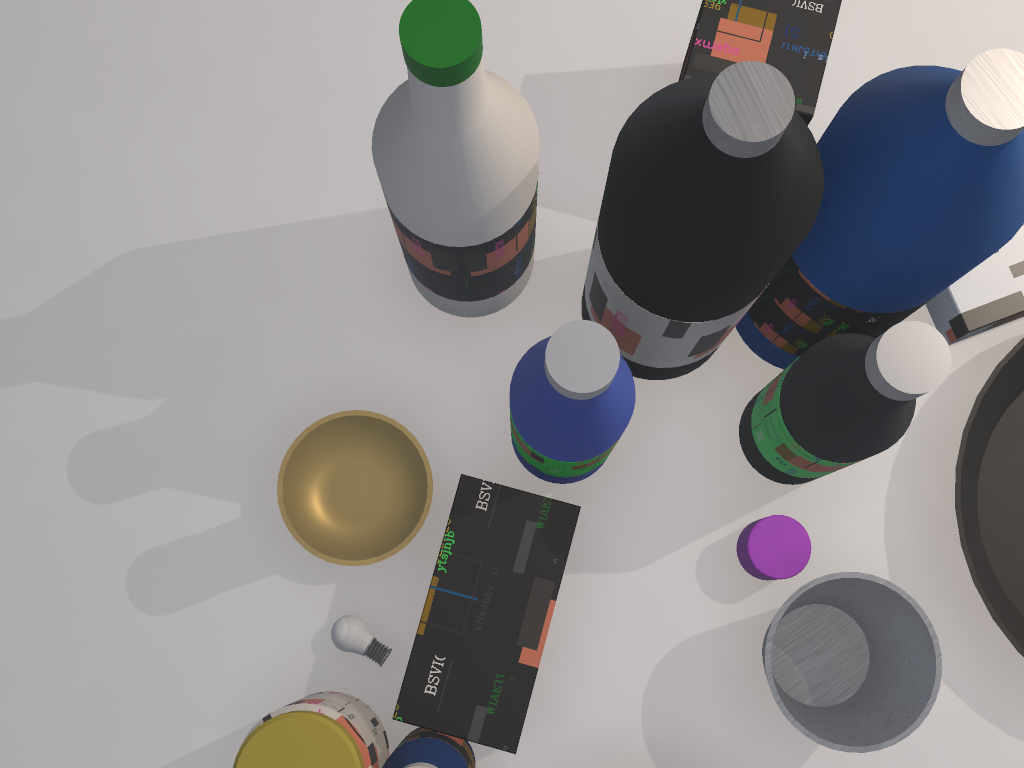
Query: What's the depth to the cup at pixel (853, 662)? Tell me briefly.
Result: The camera sees the cup at pixel (853, 662) at a depth of 70.3cm.
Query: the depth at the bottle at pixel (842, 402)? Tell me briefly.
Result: The bottle at pixel (842, 402) is at a depth of 55.7cm.
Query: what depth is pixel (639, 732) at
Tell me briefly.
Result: From where the picture was taken, pixel (639, 732) is about 70.1cm away.
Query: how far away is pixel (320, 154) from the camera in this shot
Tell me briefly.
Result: Looking through the camera, pixel (320, 154) is about 76.0cm away.
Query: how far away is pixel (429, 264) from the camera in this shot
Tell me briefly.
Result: Pixel (429, 264) is at a depth of 64.0cm.
